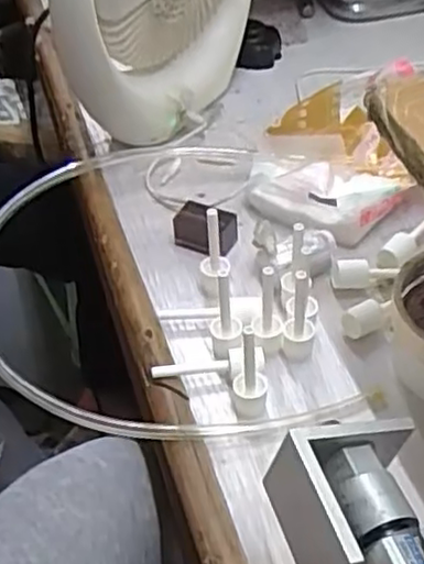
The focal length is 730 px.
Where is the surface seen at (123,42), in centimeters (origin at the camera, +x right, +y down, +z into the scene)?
(-6.1, -16.6, 53.2)

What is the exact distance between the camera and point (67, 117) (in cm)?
63.0

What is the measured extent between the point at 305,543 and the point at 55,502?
7.67 inches

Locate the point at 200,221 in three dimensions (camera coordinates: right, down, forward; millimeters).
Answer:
(-7, -39, 496)

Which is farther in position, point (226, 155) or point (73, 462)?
point (226, 155)

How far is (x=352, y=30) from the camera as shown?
730mm

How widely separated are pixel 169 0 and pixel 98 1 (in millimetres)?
61

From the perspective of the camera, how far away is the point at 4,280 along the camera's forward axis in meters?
1.20

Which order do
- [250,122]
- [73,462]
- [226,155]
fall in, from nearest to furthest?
[73,462], [226,155], [250,122]

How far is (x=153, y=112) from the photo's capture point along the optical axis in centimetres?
58.6

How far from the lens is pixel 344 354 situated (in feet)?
1.44

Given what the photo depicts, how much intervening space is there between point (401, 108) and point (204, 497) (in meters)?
0.21

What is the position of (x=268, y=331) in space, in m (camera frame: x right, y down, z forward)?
(0.034, 0.030, 0.430)

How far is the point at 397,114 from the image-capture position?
1.156ft

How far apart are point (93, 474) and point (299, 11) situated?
517 millimetres

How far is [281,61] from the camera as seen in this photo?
689 mm

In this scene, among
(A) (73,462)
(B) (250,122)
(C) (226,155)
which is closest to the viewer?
(A) (73,462)

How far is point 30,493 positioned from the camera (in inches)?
17.02

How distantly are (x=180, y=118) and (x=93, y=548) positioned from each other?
13.55 inches

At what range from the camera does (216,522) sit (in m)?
0.35

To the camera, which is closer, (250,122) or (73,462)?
(73,462)

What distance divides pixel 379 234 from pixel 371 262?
0.03 meters
